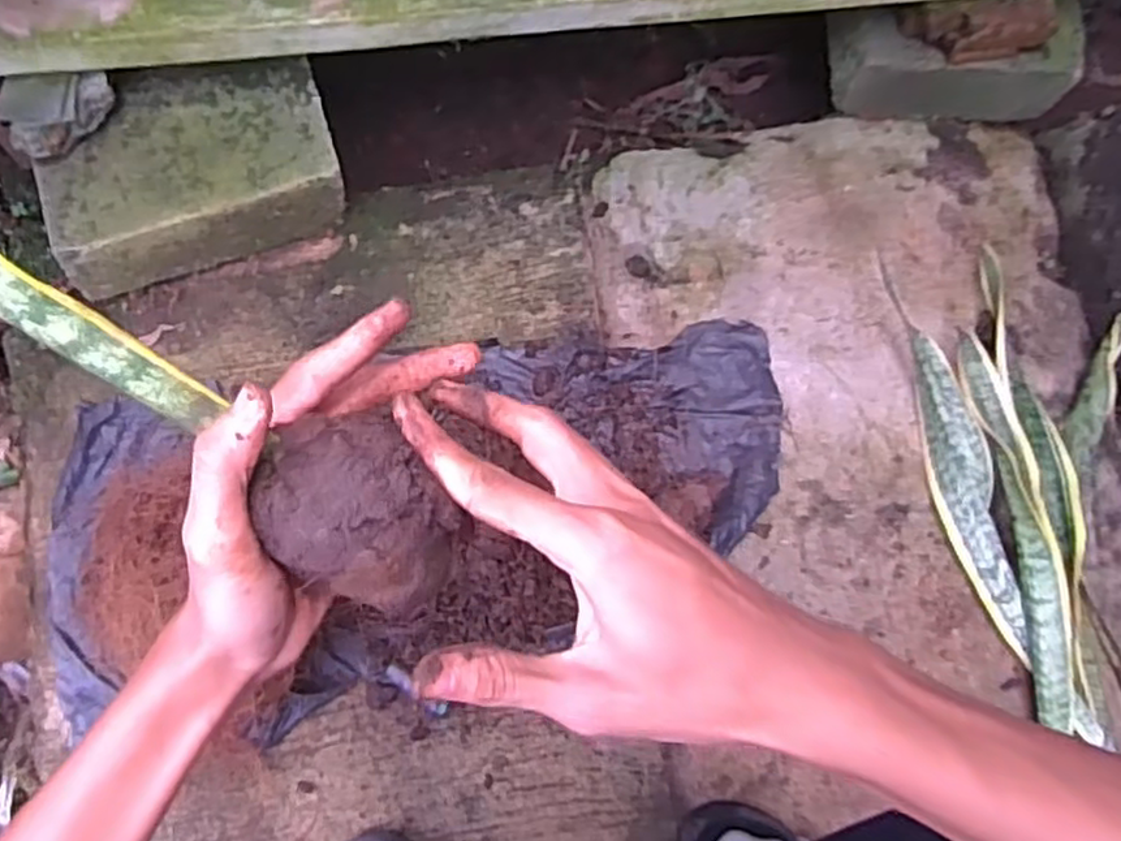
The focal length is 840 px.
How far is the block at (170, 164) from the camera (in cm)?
78.0
